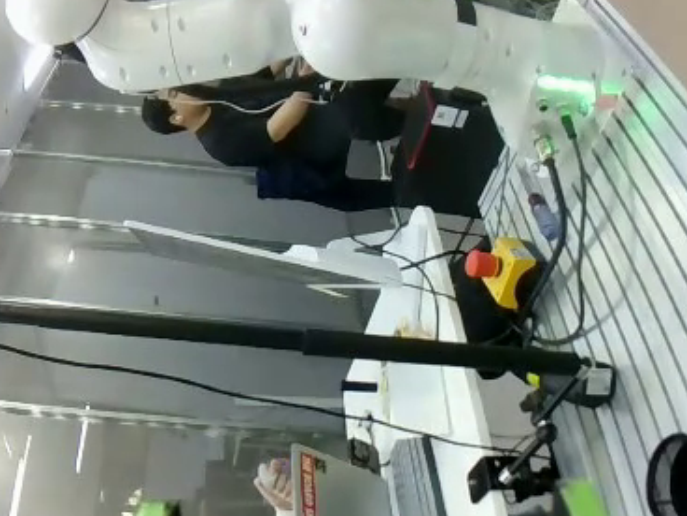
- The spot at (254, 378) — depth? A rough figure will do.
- approx. 3.39 m
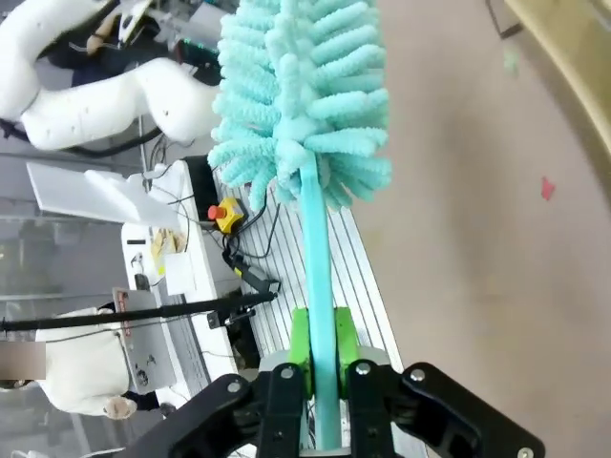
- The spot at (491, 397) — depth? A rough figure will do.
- approx. 0.43 m
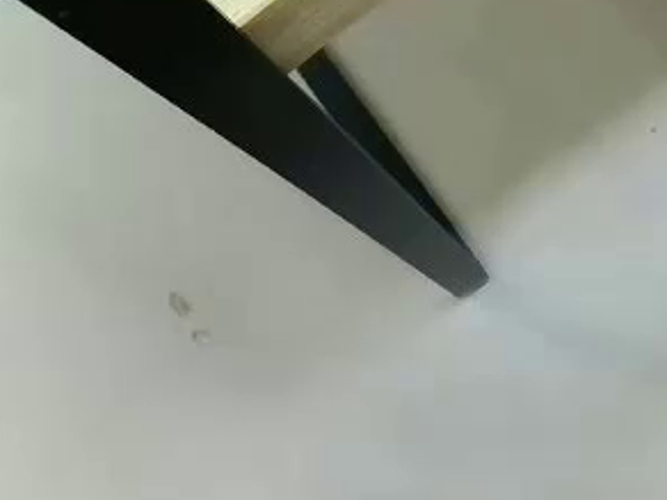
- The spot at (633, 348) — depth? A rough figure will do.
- approx. 0.22 m
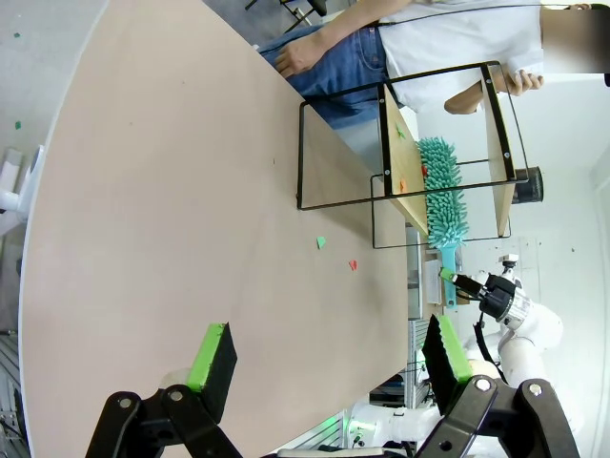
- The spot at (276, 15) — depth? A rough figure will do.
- approx. 2.27 m
